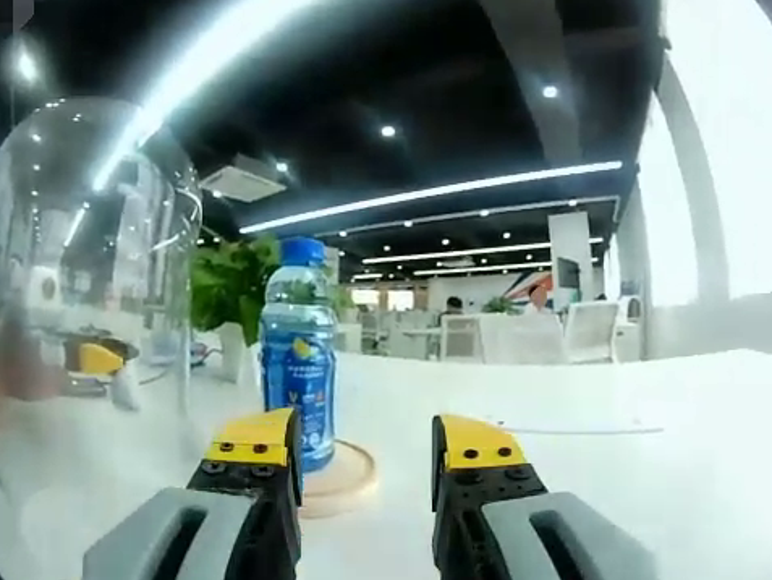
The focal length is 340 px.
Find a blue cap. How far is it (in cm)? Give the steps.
Pixel: (300, 251)
Opposite edges: (282, 251), (324, 251)
Span in the image = 324 − 282 = 42 px
Real span ≈ 3.8 cm
Depth = focal length × real span ÷ span in the image = 340 × 3.8 ÷ 42 = 30.8 cm
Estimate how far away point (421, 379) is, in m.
0.808
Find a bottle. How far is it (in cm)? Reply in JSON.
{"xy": [296, 324], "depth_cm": 26.8}
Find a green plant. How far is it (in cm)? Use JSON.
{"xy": [232, 272], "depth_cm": 57.0}
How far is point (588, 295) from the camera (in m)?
4.196
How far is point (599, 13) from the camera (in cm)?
165.2
